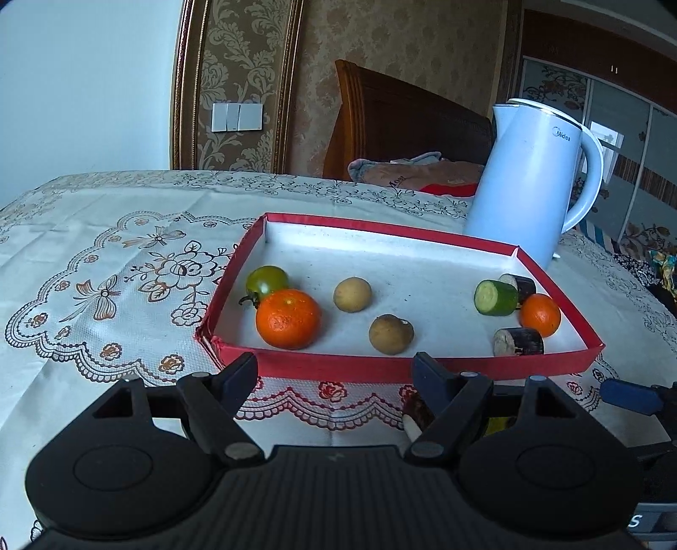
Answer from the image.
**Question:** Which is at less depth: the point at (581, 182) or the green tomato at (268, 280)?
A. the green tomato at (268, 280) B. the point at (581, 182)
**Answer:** A

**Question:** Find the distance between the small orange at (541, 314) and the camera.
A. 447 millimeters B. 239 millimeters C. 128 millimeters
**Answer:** B

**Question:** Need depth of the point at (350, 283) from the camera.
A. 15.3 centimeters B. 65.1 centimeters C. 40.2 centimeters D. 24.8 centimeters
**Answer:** D

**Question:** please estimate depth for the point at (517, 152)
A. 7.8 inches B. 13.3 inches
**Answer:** B

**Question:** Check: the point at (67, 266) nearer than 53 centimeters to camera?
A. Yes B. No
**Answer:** A

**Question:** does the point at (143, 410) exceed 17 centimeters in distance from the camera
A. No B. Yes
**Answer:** A

